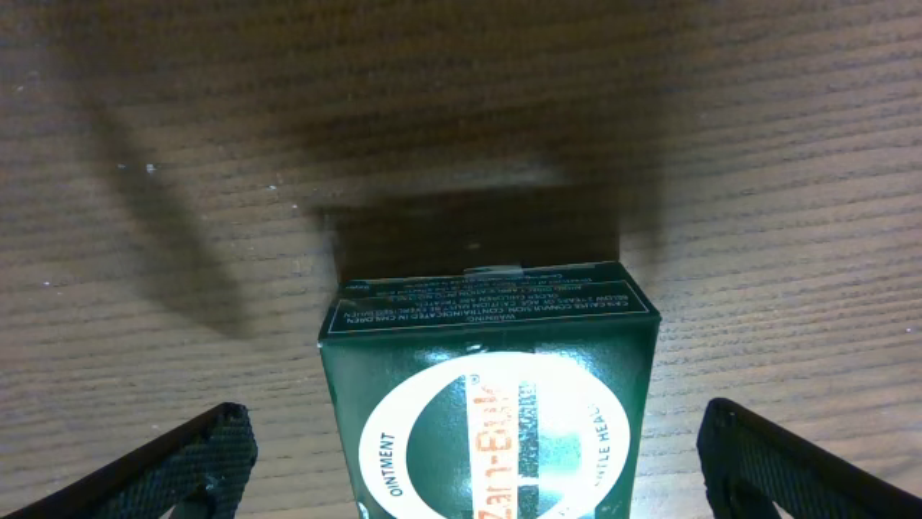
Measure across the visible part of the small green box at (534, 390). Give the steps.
True size ≈ 5.9 cm
Opposite edges: (330, 390), (646, 390)
Size in pixels = 646 − 330 = 316 px
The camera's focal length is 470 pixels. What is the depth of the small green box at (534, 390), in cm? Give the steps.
Depth = focal length × true size ÷ size in pixels = 470 × 5.9 ÷ 316 = 8.8 cm
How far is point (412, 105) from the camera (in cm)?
8.6
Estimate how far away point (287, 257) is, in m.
0.099
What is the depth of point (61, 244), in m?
0.094
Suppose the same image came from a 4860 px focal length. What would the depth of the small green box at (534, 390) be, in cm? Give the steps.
Depth = focal length × true size ÷ size in pixels = 4860 × 5.9 ÷ 316 = 90.7 cm
